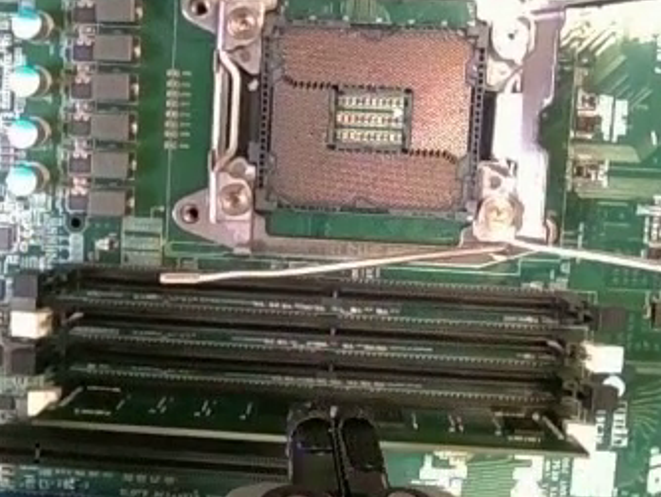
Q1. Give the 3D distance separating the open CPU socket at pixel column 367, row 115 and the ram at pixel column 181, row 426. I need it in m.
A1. 0.092 m

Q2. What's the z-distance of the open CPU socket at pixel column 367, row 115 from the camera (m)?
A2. 0.207 m

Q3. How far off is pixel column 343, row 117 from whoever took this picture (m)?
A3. 0.207 m

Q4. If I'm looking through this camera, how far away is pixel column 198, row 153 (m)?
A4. 0.209 m

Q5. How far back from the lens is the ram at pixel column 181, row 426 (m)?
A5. 0.188 m

